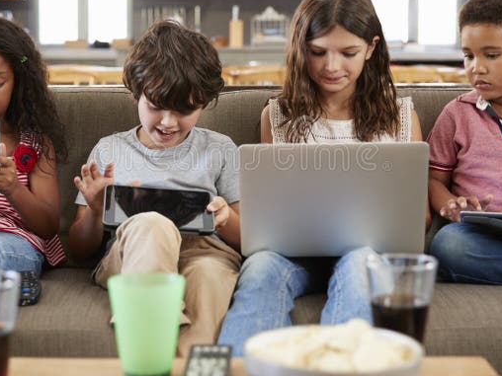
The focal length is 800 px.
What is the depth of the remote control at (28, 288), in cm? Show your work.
Opposite edges: (30, 270), (29, 306)
Actual size across the view ≈ 6.7 cm
Size in the image = √((30 − 29)² + (306 − 270)²) = 36 px
Distance from the camera = focal length × actual size / size in the image = 800 × 6.7 / 36 = 148.9 cm
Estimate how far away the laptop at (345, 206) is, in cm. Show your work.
Opposite edges: (239, 201), (427, 198)
Actual size across the view ≈ 33.5 cm
Size in the image = √((427 − 239)² + (201 − 198)²) = 188 px
Distance from the camera = focal length × actual size / size in the image = 800 × 33.5 / 188 = 142.6 cm
